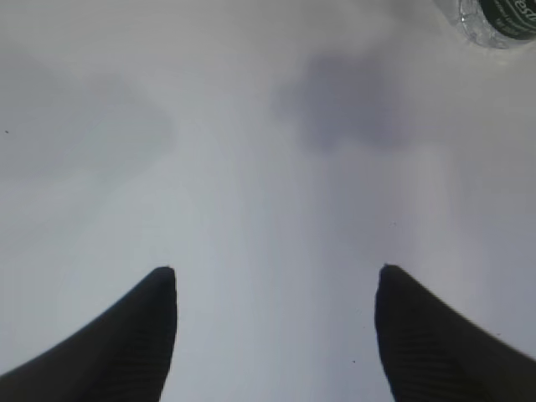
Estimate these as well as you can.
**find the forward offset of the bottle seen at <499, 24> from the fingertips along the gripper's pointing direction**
17.4 cm.

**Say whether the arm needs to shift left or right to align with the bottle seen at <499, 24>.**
Right.

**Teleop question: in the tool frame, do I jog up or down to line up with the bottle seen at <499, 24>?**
Up.

